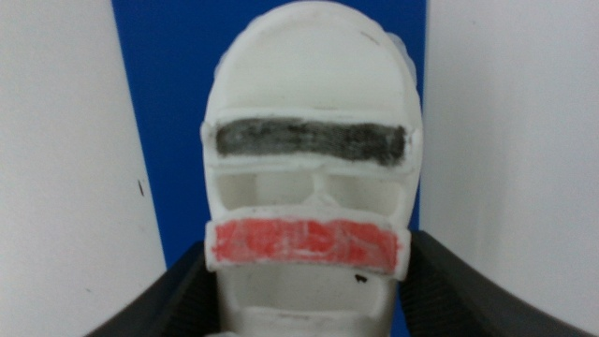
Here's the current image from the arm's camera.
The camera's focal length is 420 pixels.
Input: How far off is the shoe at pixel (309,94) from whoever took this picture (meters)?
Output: Roughly 0.095 meters
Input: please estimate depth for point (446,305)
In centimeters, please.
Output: Roughly 9.1 centimeters
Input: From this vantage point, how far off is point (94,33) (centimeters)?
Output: Roughly 14.8 centimeters
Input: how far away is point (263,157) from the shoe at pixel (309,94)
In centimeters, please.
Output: Roughly 1.8 centimeters
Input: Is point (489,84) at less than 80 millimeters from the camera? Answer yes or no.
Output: No
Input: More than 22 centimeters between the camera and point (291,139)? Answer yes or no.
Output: No
